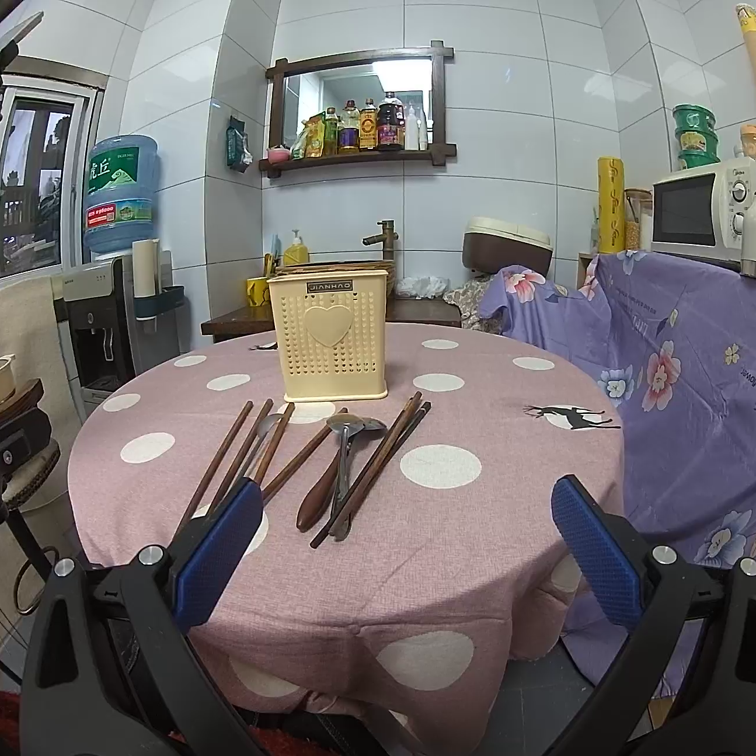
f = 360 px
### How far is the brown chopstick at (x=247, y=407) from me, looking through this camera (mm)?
About 412 mm.

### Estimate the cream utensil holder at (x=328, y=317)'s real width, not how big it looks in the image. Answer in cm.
Maybe 12.9 cm.

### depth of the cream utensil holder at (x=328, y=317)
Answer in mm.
It's 404 mm away.

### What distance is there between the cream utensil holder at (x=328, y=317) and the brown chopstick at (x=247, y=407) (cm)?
15.0 cm

